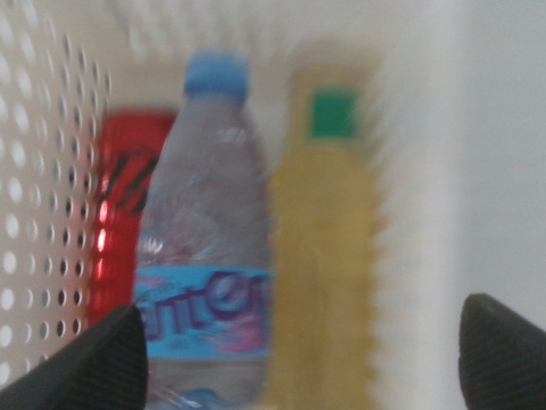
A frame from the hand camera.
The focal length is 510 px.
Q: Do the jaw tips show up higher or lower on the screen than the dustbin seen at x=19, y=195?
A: The jaw tips are lower in the frame.
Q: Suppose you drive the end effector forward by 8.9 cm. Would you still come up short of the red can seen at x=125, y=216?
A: Yes
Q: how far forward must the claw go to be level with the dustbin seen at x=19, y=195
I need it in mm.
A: About 108 mm along the axis.
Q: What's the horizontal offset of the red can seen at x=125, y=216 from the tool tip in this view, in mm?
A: Maybe 92 mm left.
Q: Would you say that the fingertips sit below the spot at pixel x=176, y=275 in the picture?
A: Yes.
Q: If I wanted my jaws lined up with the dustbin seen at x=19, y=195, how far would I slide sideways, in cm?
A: Something like 11.7 cm left.
